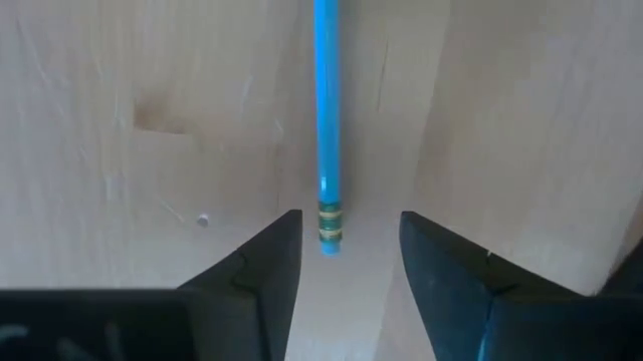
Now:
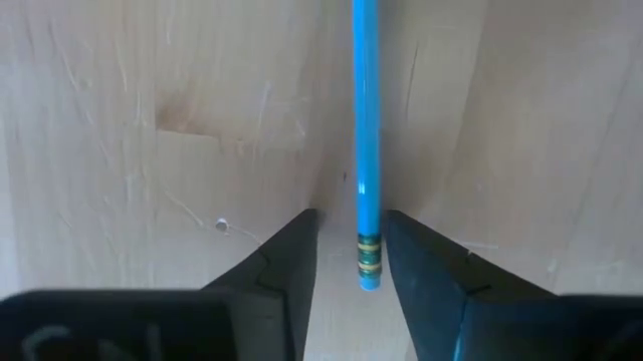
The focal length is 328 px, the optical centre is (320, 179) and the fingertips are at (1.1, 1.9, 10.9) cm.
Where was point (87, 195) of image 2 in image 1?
[67, 196]
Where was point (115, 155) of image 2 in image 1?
[92, 155]
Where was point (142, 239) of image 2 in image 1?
[122, 237]
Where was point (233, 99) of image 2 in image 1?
[212, 101]
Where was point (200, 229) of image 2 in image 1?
[181, 225]
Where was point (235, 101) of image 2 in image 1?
[214, 103]
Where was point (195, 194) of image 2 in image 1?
[176, 192]
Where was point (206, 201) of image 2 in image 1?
[186, 198]
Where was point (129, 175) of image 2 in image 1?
[108, 175]
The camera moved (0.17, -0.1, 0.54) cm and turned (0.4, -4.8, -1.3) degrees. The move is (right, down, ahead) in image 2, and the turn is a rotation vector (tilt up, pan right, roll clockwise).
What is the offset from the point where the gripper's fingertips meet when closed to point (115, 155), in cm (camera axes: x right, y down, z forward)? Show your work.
Match in image 1: (92, 155)
Lens distortion: small
Corrected for the turn = (92, 155) rotated by (-0.4, 4.8, 1.3) degrees = (131, 154)
Shift in x = 131 - 115 = 16 px
Pixels from centre = 131 - 320 = -189 px
Depth = (focal length * move right - pixels from centre * move ahead) / shift = (328 * 0.17 - (-189) * 0.54) / 16 = (55.76 - (-102.06)) / 16 = 157.82 / 16 = 9.9 cm
Right of the camera = (x - centre x) * depth / focal length = (115 - 320) * 9.9 / 328 = -6.2 cm
Down from the camera = (y - centre y) * depth / focal length = (155 - 179) * 9.9 / 328 = -0.7 cm
Offset = (right, down, depth) - fingertips = (-6.2, -0.7, 9.9) - (1.1, 1.9, 10.9) = (-7.3, -2.6, -1.0) cm
Is that point where the fingertips would close? no
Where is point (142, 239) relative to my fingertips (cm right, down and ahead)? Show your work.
Match in image 1: (122, 237)
Lens distortion: small
Corrected for the turn = (122, 237) rotated by (-0.4, 4.8, 1.3) degrees = (156, 233)
Shift in x = 156 - 142 = 14 px
Pixels from centre = 156 - 320 = -164 px
Depth = (focal length * move right - pixels from centre * move ahead) / shift = (328 * 0.17 - (-164) * 0.54) / 14 = (55.76 - (-88.56)) / 14 = 144.32 / 14 = 10.3 cm
Right of the camera = (x - centre x) * depth / focal length = (142 - 320) * 10.3 / 328 = -5.6 cm
Down from the camera = (y - centre y) * depth / focal length = (239 - 179) * 10.3 / 328 = 1.9 cm
Offset = (right, down, depth) - fingertips = (-5.6, 1.9, 10.3) - (1.1, 1.9, 10.9) = (-6.7, 0.0, -0.6) cm
Is that point where the fingertips would close? no
